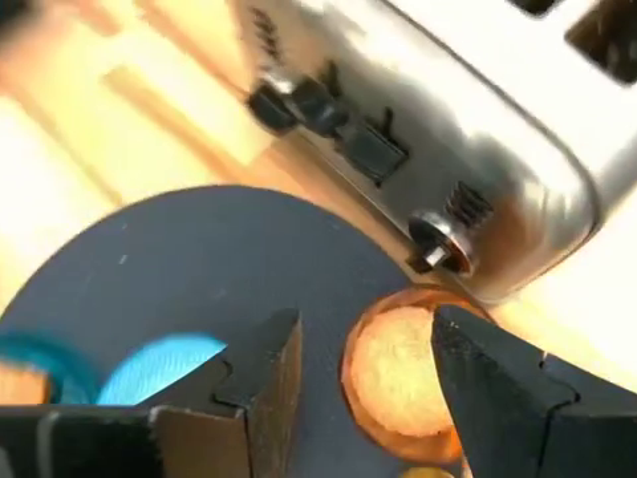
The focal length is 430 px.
> What is the up/down distance the TCP must travel in the tool frame to align with the cup at 400,372?
down: 10.5 cm
> Is the cup at 400,372 beyond where the jaws end up after a 6 cm advance along their pointing direction? Answer yes or no.
yes
> sideways offset the cup at 400,372 vs gripper
right: 3.0 cm
